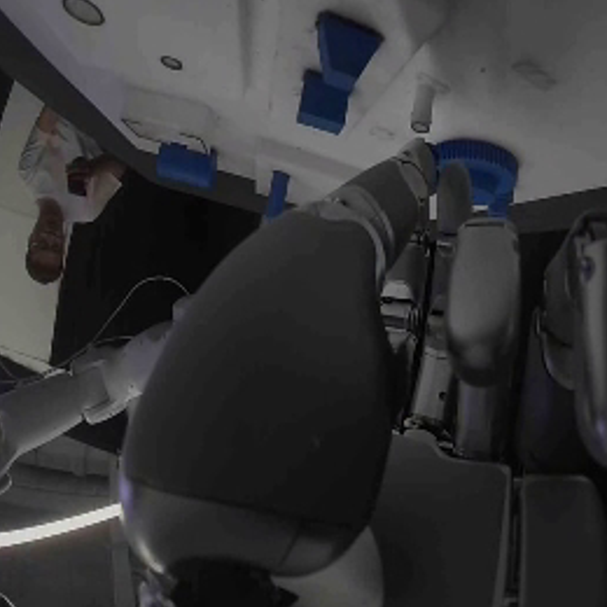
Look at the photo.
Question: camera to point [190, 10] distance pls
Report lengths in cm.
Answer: 10.0 cm from the camera.

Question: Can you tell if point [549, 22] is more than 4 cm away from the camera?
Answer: Yep

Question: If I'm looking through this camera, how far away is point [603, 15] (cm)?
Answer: Point [603, 15] sits about 5.1 cm away.

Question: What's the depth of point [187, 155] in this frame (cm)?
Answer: 28.7 cm.

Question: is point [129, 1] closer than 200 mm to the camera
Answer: Yep

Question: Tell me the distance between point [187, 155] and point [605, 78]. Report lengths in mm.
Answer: Around 316 mm.

